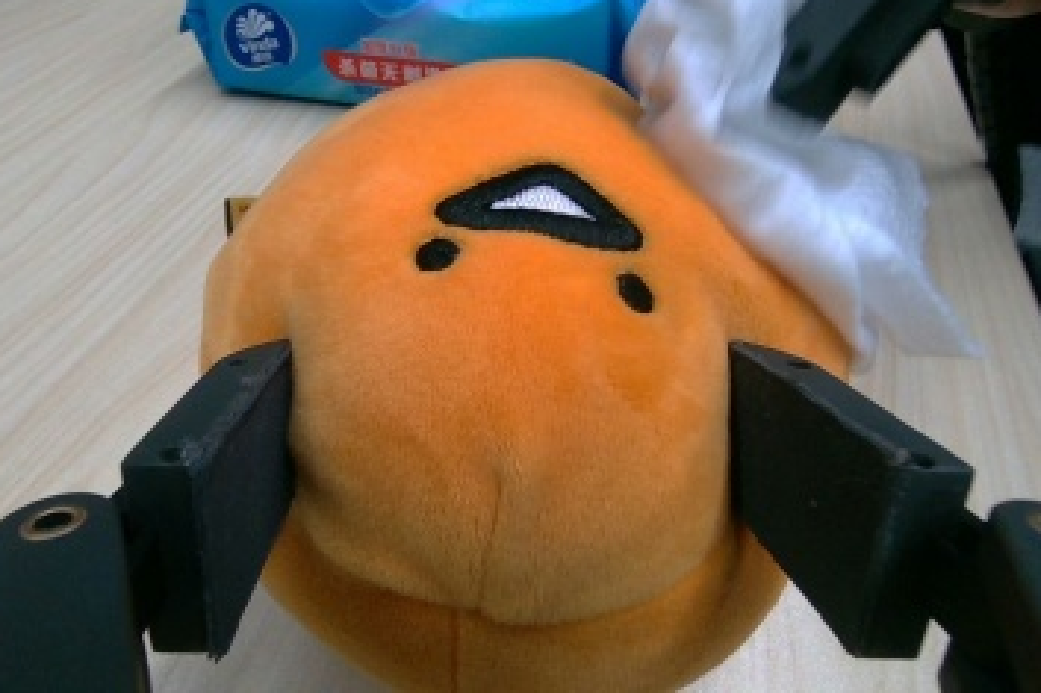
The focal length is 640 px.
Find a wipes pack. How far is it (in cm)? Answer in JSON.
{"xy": [322, 42], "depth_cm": 27.3}
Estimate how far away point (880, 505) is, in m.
0.065
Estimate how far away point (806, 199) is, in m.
0.102
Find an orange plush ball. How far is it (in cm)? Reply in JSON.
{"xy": [508, 290], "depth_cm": 7.8}
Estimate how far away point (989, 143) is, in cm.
27.7
